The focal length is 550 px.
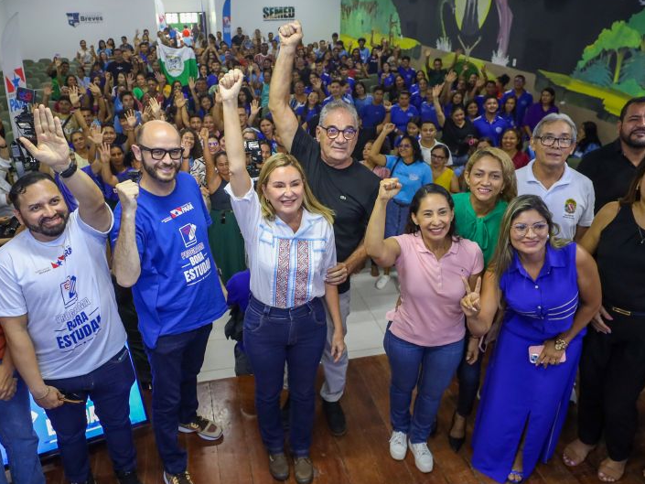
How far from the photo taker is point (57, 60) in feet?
46.1

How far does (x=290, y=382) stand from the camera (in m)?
2.71

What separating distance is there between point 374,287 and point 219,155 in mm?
1820

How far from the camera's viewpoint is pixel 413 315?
262 cm

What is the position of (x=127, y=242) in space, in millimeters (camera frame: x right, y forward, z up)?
(-800, 2183, -1)

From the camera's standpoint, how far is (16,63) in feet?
18.9

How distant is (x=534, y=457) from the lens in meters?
2.83

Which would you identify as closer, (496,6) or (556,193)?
(556,193)

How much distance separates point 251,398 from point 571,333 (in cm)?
191

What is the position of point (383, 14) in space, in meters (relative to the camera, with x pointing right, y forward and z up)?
(1.83, 17.07, 6.99)

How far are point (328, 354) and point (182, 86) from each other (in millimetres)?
8047

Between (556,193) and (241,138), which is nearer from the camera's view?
(241,138)

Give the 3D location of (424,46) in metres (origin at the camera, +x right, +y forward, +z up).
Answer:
(2.61, 14.46, 5.07)

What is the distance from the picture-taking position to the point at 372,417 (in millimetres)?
3308

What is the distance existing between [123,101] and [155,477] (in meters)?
6.24

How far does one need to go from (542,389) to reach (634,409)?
0.50 metres

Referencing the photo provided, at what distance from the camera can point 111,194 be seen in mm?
3735

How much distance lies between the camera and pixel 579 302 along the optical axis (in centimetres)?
254

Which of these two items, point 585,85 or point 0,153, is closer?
point 0,153

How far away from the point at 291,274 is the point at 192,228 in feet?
1.59

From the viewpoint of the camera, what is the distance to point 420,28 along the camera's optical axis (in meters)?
14.6

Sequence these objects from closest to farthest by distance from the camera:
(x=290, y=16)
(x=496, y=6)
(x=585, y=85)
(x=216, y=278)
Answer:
1. (x=216, y=278)
2. (x=585, y=85)
3. (x=496, y=6)
4. (x=290, y=16)

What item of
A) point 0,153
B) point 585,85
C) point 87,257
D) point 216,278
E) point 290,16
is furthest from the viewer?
point 290,16
